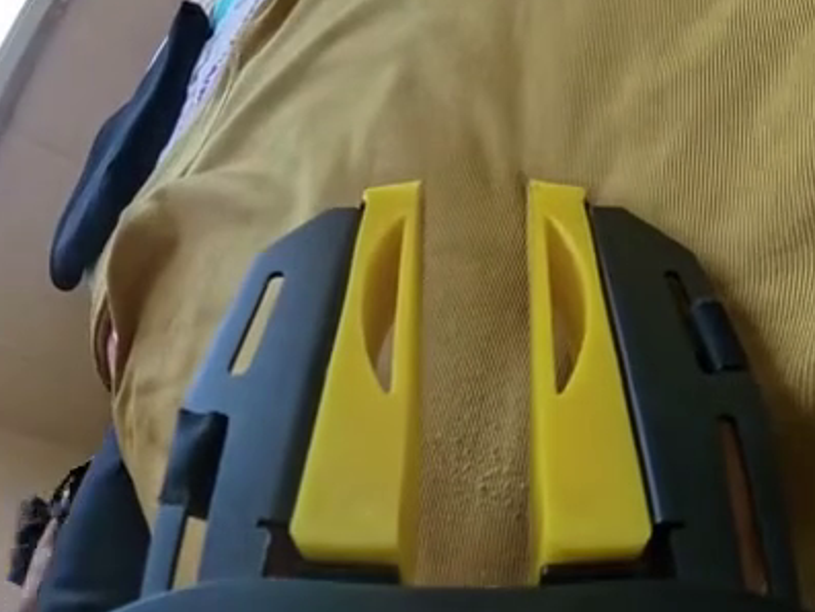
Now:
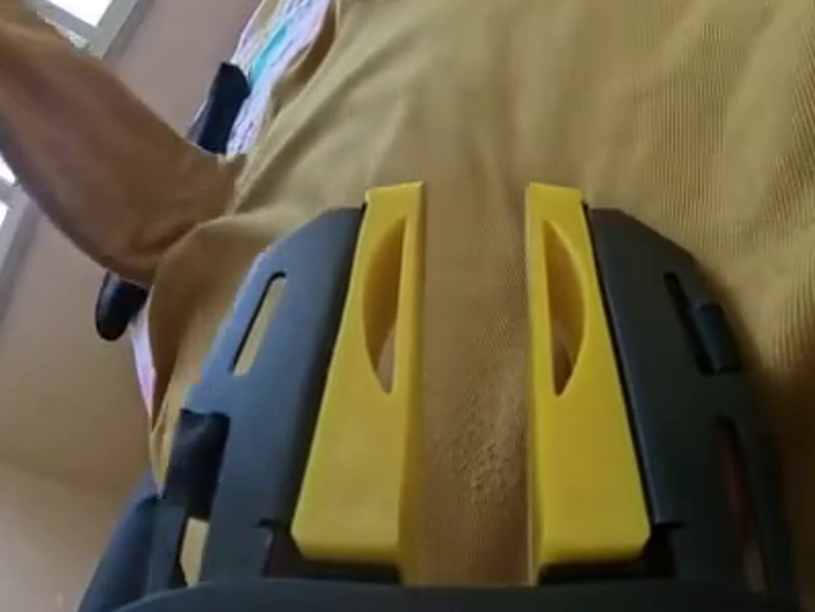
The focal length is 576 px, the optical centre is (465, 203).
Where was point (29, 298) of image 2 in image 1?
out of view
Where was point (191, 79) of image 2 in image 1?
[151, 17]
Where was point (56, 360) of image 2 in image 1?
[7, 305]
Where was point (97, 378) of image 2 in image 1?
[48, 324]
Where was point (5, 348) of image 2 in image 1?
out of view
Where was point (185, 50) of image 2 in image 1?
out of view
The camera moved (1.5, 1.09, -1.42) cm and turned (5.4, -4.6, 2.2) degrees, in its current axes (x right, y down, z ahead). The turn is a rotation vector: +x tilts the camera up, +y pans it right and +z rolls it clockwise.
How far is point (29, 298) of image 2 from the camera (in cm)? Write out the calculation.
Same point in image 1: out of view, so can't triangulate
Depth by eye ≈ 140.7 cm
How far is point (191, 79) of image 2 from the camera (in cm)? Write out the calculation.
Same point in image 1: (151, 17)
Lens distortion: too large to triangulate
Depth by eye ≈ 157.6 cm
